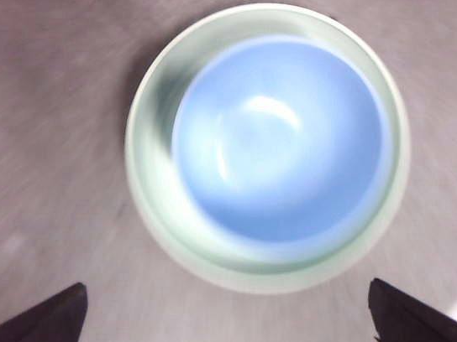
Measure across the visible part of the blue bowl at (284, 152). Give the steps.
Real size ≈ 13.4 cm
Opposite edges: (258, 242), (309, 39)
Size in the image = √((309 − 258)² + (242 − 39)²) = 209 px
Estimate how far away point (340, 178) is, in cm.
26.9
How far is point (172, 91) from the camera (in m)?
0.269
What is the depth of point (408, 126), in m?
0.306
